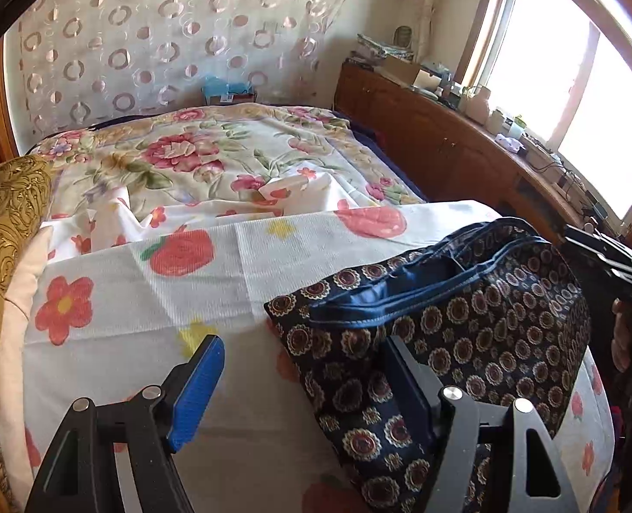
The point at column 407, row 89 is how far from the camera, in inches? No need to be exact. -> The point at column 407, row 89 sits about 52 in away.
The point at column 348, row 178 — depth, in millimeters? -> It's 755 mm away.
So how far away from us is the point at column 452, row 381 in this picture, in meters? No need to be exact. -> About 0.12 m.
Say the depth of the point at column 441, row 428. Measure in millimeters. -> Close to 60 mm.
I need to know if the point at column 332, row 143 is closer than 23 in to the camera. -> no
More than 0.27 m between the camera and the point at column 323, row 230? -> no
